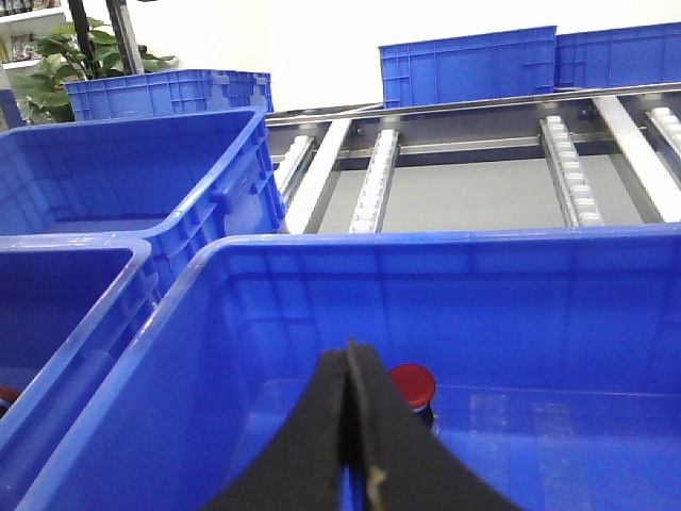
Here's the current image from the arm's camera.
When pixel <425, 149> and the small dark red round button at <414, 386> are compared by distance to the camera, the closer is the small dark red round button at <414, 386>.
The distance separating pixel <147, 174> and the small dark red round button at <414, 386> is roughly 549 mm.
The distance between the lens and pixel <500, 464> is 388 mm.
